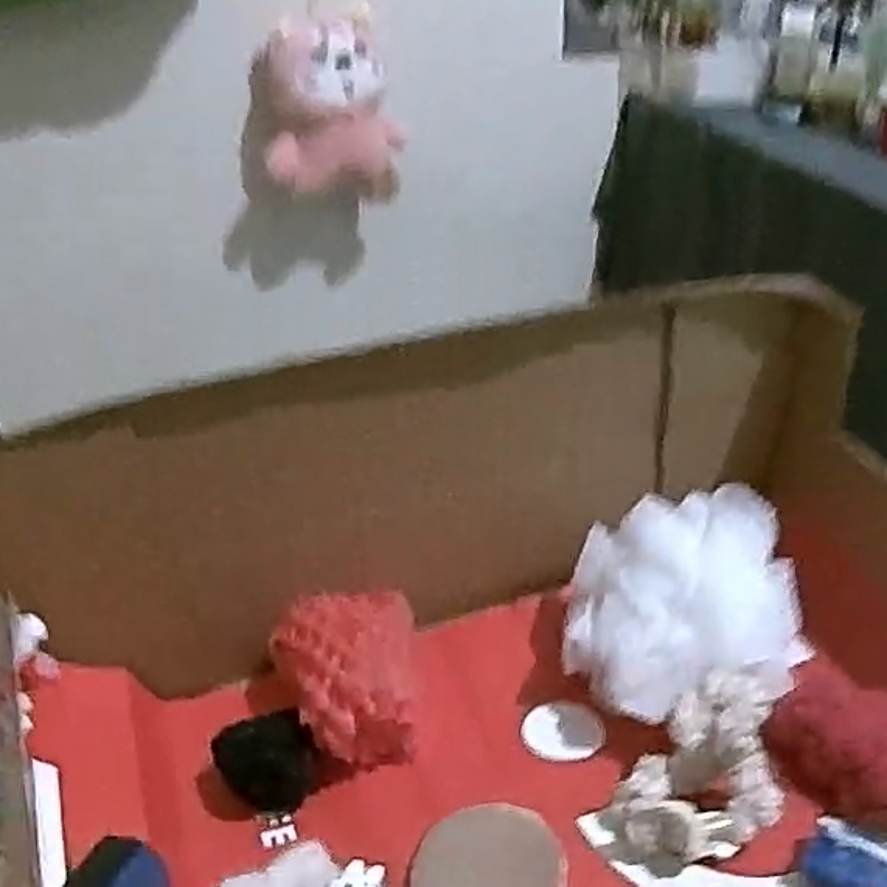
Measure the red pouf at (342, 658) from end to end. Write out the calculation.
Actual size: about 6.4 cm
Edges: (342, 594), (342, 765)
Size in the image = 765 - 594 = 171 px
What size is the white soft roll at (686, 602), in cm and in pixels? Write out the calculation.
Actual size: about 9.2 cm
Edges: (565, 629), (795, 579)
Size in the image = sqrt((795 - 565)^2 + (629 - 579)^2) = 235 px
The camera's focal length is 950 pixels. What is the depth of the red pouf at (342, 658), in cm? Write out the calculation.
Depth = focal length * actual size / size in the image = 950 * 6.4 / 171 = 35.6 cm
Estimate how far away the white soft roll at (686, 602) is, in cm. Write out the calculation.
Depth = focal length * actual size / size in the image = 950 * 9.2 / 235 = 37.2 cm
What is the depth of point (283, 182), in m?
1.024
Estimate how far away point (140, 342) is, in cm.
115.9
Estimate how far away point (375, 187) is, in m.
1.105
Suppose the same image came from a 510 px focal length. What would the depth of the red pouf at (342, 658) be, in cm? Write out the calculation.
Depth = focal length * actual size / size in the image = 510 * 6.4 / 171 = 19.1 cm
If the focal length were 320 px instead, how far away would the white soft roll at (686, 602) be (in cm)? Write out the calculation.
Depth = focal length * actual size / size in the image = 320 * 9.2 / 235 = 12.5 cm
